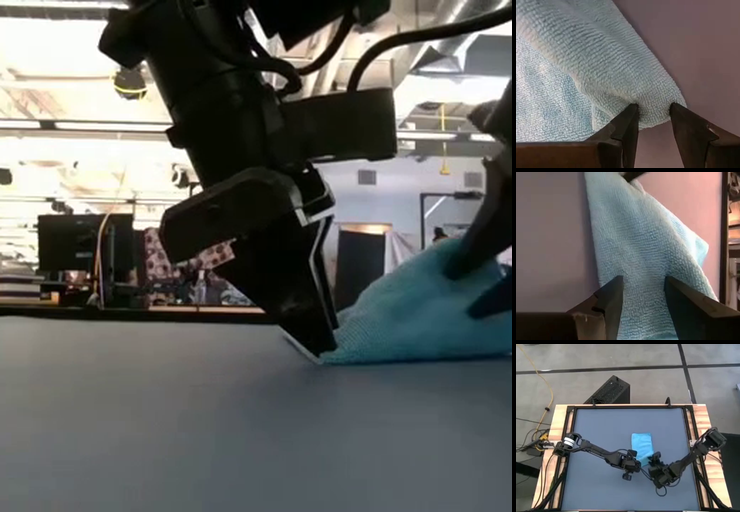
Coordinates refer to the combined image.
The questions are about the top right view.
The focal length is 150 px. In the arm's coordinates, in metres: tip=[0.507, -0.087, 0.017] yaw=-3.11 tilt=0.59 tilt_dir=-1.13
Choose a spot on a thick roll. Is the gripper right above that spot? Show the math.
Thick roll: pixel (596, 59)
Going straight down, the gripper lands at: (654, 111)
Error right in the image ~ -0.034 m
Error up in the image ~ 0.034 m
Image right, in the arm's axes = (cos(yaw), sin(yaw)) = (cos(-3.11), sin(-3.11)) = (-1.000, -0.032)
Image up, in the arm's axes = (-sin(yaw), cos(yaw)) = (0.032, -1.000)
Move = error right * image right + error up * image up = -0.034 * (-1.000, -0.032) + 0.034 * (0.032, -1.000) = (0.035, -0.033) m
Goal = tip + move = (0.507, -0.087) + (0.035, -0.033) = (0.542, -0.120) m
Distance to move = sqrt(0.035**2 + (-0.033)**2) = 0.048 m
Lined up (within 0.02 m)? 0.048 >= 0.02, so no
